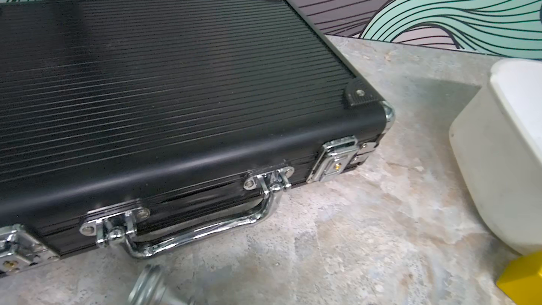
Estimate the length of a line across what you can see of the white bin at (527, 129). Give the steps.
Actual size ≈ 15.1 cm
Opposite edges: (525, 60), (525, 253)
Size in pixels = 253 − 60 = 193 px
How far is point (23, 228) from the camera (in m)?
0.121
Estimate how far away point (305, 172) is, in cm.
17.7
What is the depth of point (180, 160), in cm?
14.0
